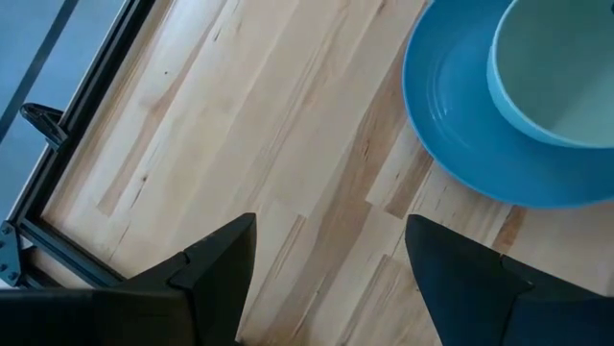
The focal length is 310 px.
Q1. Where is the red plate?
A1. The plate is blue, not red, and it is at the upper right.

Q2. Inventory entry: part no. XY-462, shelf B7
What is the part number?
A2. XY-462

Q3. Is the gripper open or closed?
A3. It is open.

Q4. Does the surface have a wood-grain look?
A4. Yes, the surface has a wood-grain look.

